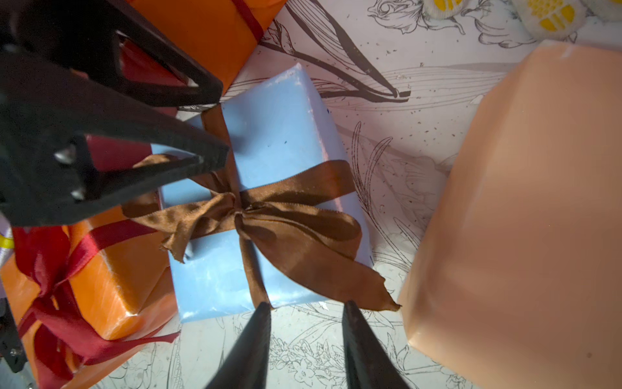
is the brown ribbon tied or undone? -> it's tied in a bow.
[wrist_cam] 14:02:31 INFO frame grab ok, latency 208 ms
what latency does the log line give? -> 208 ms
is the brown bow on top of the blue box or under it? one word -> on
How far from the camera would you say the spot at <492, 132> is? Tell me briefly. -> Estimated at 0.121 m.
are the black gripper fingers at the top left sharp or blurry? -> a bit blurry
How far away does the spot at <514, 258> sit from the point where this was shot? Tell me briefly. -> Approximately 0.109 m.
What is the distance between the camera and the blue box located at <279, 135>? Tell me briefly. -> Maybe 0.134 m.
Find the distance between the brown ribbon located at <242, 208> and the camera. Answer in a sentence. -> It's about 0.133 m away.
